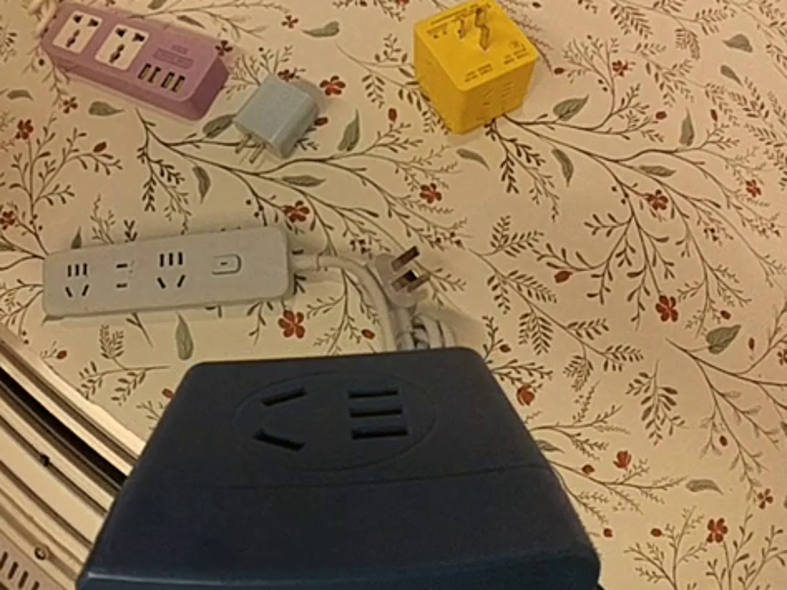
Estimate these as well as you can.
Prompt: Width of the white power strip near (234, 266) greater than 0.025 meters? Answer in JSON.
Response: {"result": true}

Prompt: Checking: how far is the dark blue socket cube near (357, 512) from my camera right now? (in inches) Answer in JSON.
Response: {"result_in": 2.4}

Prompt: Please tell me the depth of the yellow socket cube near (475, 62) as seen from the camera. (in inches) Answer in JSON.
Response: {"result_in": 12.5}

